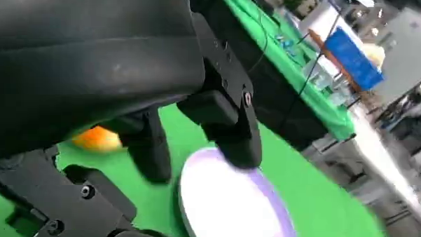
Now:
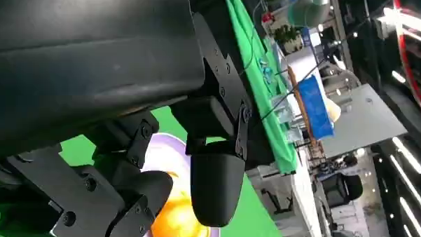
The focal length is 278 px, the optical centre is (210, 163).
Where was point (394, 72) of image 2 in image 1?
out of view
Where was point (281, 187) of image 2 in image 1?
[347, 153]
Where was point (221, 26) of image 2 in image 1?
[224, 20]
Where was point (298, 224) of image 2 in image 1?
[379, 184]
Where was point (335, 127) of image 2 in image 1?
[384, 70]
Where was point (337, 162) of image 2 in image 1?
[402, 104]
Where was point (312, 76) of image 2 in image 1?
[338, 28]
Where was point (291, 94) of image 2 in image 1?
[322, 56]
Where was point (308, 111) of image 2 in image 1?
[346, 67]
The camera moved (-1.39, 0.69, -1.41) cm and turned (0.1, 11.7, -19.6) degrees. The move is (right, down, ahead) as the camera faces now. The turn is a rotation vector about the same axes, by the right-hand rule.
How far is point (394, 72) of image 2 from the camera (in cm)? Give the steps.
In image 1: out of view, so can't triangulate
Depth by eye ~ 523.1 cm
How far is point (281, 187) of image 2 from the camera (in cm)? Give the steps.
In image 1: (347, 153)
Lens distortion: small
Corrected for the turn = (347, 153) rotated by (-0.1, -11.7, 19.6) degrees = (279, 188)
Disparity in x = 279 - 281 = -2 px, too small to triangulate
Depth by eye ~ 322.5 cm
